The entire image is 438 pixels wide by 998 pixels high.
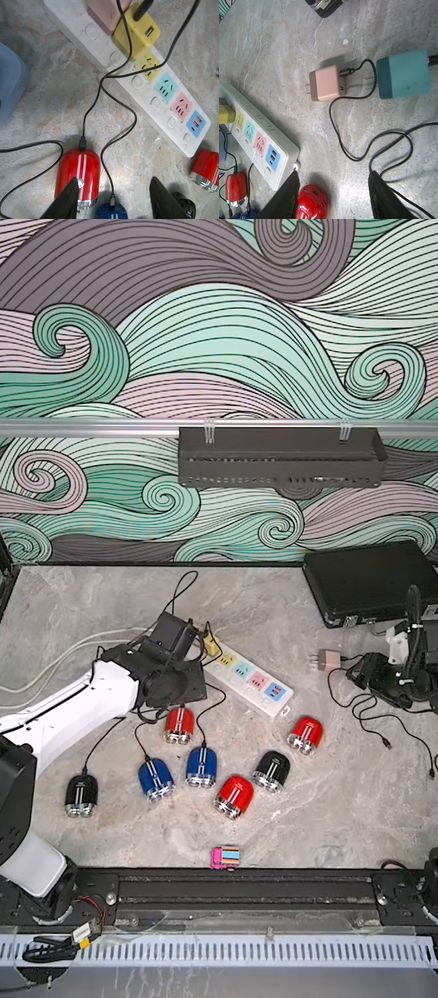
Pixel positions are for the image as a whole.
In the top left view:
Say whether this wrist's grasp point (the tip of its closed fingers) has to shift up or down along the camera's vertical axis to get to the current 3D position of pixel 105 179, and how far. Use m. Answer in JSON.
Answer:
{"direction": "down", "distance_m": 0.051}

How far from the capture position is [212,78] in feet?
0.839

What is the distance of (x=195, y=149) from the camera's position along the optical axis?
0.669ft

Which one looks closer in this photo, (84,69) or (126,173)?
(84,69)

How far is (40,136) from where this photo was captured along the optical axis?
0.169 m

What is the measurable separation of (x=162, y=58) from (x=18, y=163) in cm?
24.5

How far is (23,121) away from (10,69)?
61mm

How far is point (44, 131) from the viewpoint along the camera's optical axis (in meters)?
0.170

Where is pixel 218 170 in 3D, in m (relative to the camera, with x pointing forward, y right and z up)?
(0.218, 0.203, -0.106)

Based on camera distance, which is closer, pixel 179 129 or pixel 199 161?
pixel 179 129

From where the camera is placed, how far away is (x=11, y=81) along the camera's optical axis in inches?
5.30

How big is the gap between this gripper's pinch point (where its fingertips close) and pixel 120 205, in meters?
0.132

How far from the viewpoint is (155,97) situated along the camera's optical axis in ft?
0.602

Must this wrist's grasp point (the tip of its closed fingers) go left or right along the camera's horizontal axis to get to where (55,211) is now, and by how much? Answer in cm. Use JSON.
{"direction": "left", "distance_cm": 3.2}

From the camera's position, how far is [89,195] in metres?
0.154

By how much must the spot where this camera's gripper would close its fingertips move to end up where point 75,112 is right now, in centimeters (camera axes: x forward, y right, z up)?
(8.6, -5.3, 4.7)

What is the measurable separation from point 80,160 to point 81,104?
7.2 centimetres

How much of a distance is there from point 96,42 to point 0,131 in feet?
0.518

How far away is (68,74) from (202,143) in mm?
288

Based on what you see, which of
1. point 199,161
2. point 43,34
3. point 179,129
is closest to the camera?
point 43,34

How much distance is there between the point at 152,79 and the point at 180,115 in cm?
7.4

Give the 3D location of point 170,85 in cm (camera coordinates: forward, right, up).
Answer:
(19.2, 9.7, 3.6)

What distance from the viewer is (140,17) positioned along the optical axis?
0.116 meters

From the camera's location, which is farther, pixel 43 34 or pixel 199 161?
pixel 199 161

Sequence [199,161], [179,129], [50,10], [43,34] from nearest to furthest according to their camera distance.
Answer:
[50,10], [43,34], [179,129], [199,161]

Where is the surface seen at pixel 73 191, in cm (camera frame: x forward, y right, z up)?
(8.2, -2.4, -5.1)
